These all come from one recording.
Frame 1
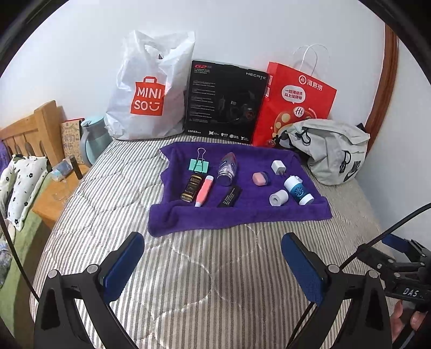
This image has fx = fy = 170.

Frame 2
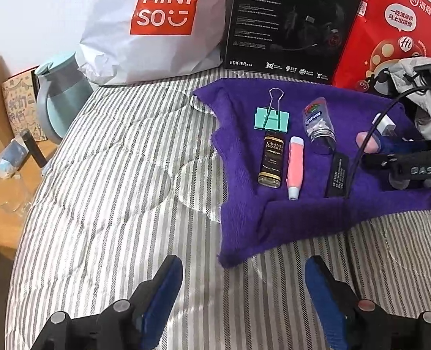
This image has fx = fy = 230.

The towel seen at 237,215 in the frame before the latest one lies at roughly 10.7 in from the camera.
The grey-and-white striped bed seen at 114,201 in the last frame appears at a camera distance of 8.6 in.
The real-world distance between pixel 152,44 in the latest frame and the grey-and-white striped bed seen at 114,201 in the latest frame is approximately 9.0 in.
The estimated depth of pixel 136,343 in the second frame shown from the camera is 2.3 in.
